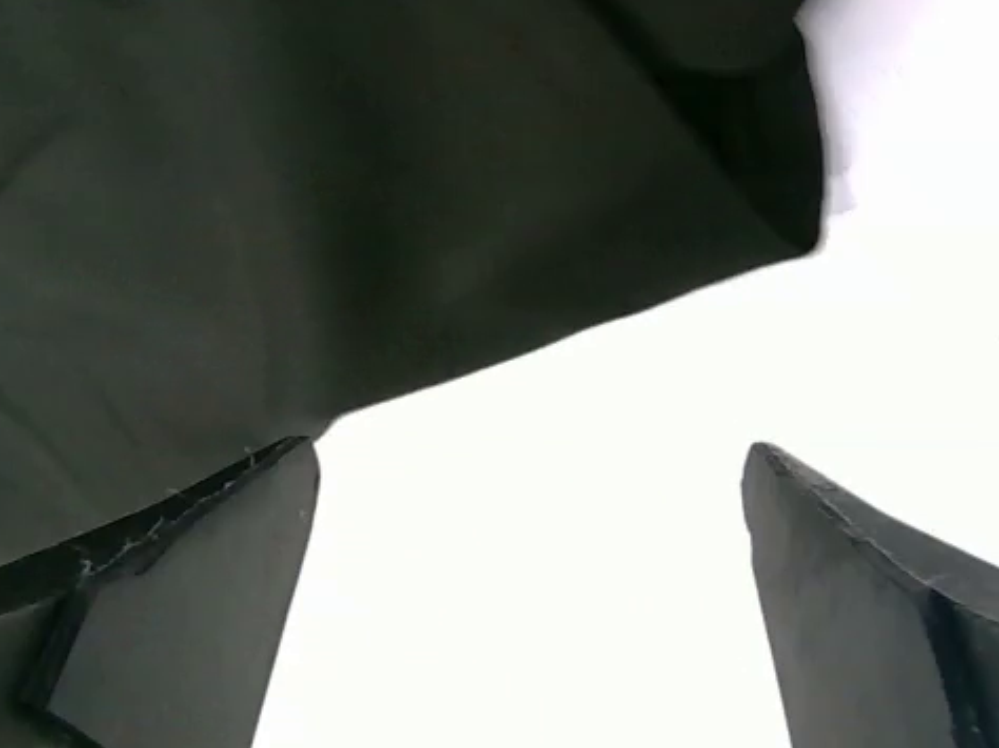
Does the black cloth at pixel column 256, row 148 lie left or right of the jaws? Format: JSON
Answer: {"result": "left"}
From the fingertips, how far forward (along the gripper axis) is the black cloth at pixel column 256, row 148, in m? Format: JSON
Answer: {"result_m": 0.063}
